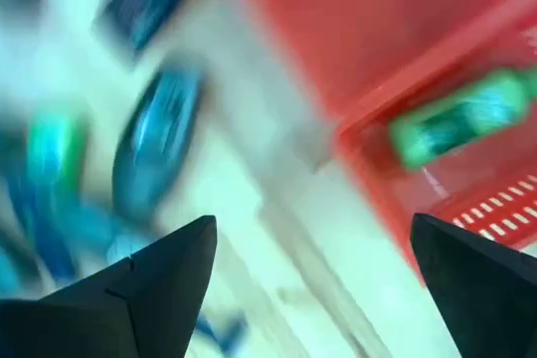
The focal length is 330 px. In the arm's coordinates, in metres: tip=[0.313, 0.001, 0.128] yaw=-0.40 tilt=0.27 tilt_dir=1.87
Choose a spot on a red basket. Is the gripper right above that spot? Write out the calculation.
Red basket: at (531, 169)
Spot straight below the gripper: (337, 175)
Error right in the image: about 0.135 m
Error up in the image: about 0.007 m
Image right, in the arm's axes = (cos(yaw), sin(yaw)) = (cos(-0.40), sin(-0.40)) = (0.921, -0.389)
Image up, in the arm's axes = (-sin(yaw), cos(yaw)) = (0.389, 0.921)
Move = error right * image right + error up * image up = 0.135 * (0.921, -0.389) + 0.007 * (0.389, 0.921) = (0.127, -0.046) m
Goal = tip + move = (0.313, 0.001) + (0.127, -0.046) = (0.440, -0.045) m
Distance to move = sqrt(0.127^2 + (-0.046)^2) = 0.135 m
Lined up (within 0.02 m)? 0.135 >= 0.02, so no
